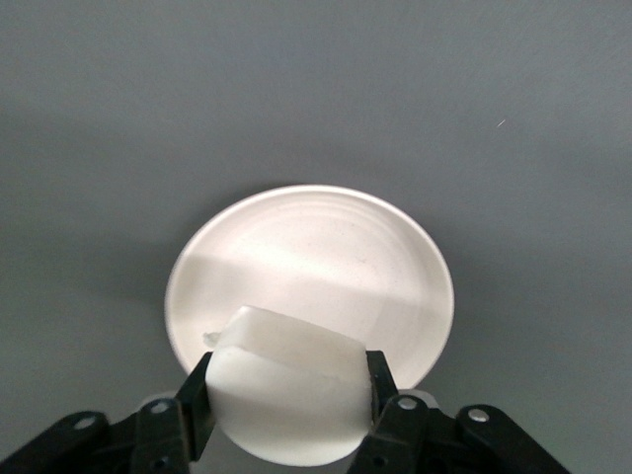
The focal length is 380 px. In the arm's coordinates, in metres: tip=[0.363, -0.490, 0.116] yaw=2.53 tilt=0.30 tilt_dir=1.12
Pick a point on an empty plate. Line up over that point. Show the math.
Empty plate: pixel (327, 256)
Spot straight below the gripper: (295, 385)
Error right in the picture ≈ 0.023 m
Error up in the picture ≈ 0.007 m
Picture right, in the arm's axes = (cos(yaw), sin(yaw)) = (cos(2.53), sin(2.53)) = (-0.819, 0.574)
Picture up, in the arm's axes = (-sin(yaw), cos(yaw)) = (-0.574, -0.819)
Move = error right * picture right + error up * picture up = 0.023 * (-0.819, 0.574) + 0.007 * (-0.574, -0.819) = (-0.023, 0.007) m
Goal = tip + move = (0.363, -0.490) + (-0.023, 0.007) = (0.340, -0.483) m
Length of the move = sqrt((-0.023)^2 + 0.007^2) = 0.024 m
Lined up already (within 0.02 m)? 0.024 >= 0.02, so no
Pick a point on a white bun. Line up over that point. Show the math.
White bun: pixel (282, 365)
Spot straight below the gripper: (295, 385)
Error right in the picture ≈ -0.002 m
Error up in the picture ≈ 0.035 m
Picture right, in the arm's axes = (cos(yaw), sin(yaw)) = (cos(2.53), sin(2.53)) = (-0.819, 0.574)
Picture up, in the arm's axes = (-sin(yaw), cos(yaw)) = (-0.574, -0.819)
Move = error right * picture right + error up * picture up = -0.002 * (-0.819, 0.574) + 0.035 * (-0.574, -0.819) = (-0.018, -0.030) m
Goal = tip + move = (0.363, -0.490) + (-0.018, -0.030) = (0.345, -0.520) m
Length of the move = sqrt((-0.018)^2 + (-0.030)^2) = 0.035 m
Lined up already (within 0.02 m)? 0.035 >= 0.02, so no
